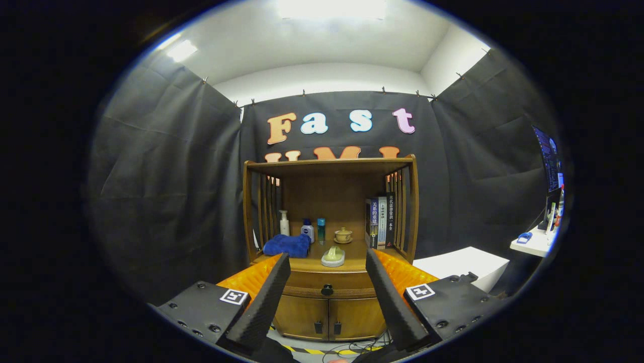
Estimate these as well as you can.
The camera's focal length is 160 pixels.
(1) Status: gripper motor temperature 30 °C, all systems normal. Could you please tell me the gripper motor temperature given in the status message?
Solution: The gripper motor temperature is 30 °C.
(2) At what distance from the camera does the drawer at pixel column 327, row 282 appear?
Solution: 18.0 in
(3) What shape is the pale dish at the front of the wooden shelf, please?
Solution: Rounded, like an oval
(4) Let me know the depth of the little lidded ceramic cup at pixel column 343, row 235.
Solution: 29.6 in
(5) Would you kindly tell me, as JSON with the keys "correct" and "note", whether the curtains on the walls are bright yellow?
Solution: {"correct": false, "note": "The curtains on the walls are black or very dark grey, not bright yellow."}
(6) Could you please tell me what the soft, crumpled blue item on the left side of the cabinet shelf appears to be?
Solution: It appears to be a blue cloth or towel.
